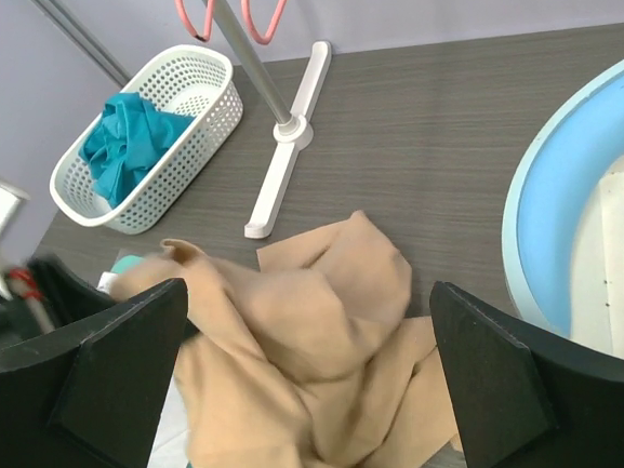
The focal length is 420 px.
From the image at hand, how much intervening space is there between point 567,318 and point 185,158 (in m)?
0.606

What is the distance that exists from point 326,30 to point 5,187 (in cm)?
57.7

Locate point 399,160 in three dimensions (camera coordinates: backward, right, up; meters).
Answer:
(-0.573, 0.118, 0.099)

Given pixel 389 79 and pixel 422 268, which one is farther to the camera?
pixel 389 79

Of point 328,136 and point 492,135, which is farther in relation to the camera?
point 328,136

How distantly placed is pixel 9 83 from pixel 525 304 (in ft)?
3.017

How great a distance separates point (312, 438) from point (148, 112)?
0.535m

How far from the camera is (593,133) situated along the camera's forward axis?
0.180m

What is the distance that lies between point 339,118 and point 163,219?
0.328 meters

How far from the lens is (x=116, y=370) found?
98 millimetres

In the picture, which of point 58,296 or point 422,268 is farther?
point 422,268

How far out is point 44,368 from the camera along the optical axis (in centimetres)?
7.2

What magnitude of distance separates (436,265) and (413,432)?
18.2 centimetres

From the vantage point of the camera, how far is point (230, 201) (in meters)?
0.658

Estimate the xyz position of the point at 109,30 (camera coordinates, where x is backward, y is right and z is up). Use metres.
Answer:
(-0.844, -0.404, 0.406)

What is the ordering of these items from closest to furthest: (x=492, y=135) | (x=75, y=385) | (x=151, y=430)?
(x=75, y=385)
(x=151, y=430)
(x=492, y=135)

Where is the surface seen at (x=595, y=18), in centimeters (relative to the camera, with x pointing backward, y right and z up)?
(-55.6, 37.5, 28.5)

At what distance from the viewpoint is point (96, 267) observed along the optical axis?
2.304ft

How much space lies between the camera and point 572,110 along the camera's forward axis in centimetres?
18.4

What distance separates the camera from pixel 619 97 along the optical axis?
180 mm

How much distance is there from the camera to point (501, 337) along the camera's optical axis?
0.307 feet

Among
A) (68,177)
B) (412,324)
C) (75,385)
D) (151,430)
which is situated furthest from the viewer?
(68,177)

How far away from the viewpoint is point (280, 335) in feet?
1.105
